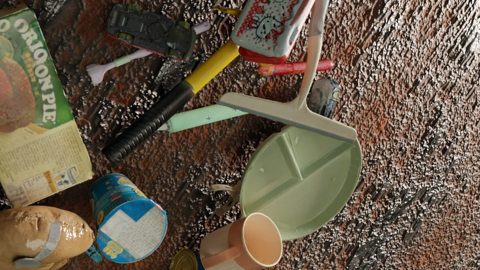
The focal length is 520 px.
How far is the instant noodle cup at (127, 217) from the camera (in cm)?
73.5
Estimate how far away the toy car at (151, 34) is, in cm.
68.5
